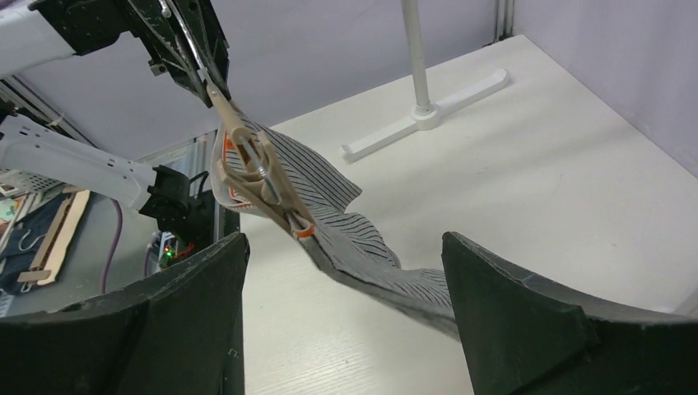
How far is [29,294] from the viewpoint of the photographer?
2.363ft

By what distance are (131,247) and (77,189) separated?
29.9 cm

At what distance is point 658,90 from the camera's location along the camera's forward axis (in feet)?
1.680

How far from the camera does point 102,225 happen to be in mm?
788

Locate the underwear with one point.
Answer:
(354,217)

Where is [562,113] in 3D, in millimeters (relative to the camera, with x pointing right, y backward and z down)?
(385, -631, -153)

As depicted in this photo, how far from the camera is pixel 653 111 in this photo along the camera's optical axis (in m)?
0.534

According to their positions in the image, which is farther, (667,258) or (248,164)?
(667,258)

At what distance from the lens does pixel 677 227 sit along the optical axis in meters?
0.467

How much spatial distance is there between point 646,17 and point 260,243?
68.2cm

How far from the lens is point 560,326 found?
66 millimetres

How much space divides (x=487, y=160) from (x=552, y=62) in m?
0.290

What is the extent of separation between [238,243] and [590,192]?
0.568 meters

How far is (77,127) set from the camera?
2.703ft

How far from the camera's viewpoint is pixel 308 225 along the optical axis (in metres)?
0.159

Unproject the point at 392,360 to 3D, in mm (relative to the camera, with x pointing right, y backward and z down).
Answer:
(59, -465, 212)

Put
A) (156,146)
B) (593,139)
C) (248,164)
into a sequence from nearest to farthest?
(248,164), (593,139), (156,146)

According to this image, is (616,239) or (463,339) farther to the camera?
(616,239)
